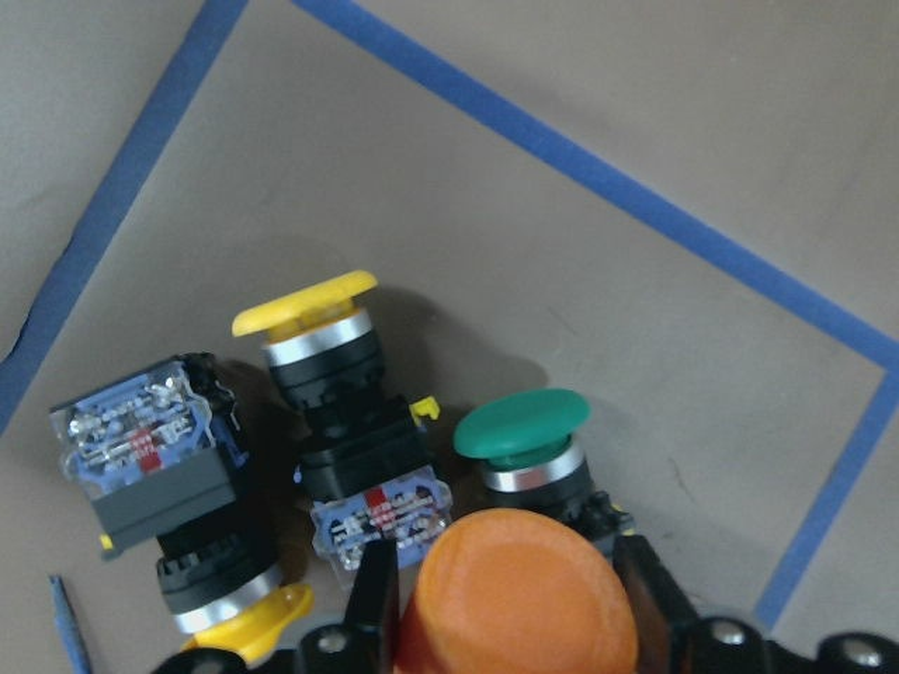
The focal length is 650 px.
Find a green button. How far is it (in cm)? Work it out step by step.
Location: (523, 428)
Opposite edges: (455, 447), (588, 413)
Apparent size = √((588 − 455)² + (447 − 413)²) = 137 px
Physical size ≈ 3.7 cm
Distance = focal length × physical size ÷ apparent size = 650 × 3.7 ÷ 137 = 17.6 cm
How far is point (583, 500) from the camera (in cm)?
17.9
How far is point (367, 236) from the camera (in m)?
0.19
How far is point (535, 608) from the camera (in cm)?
13.3
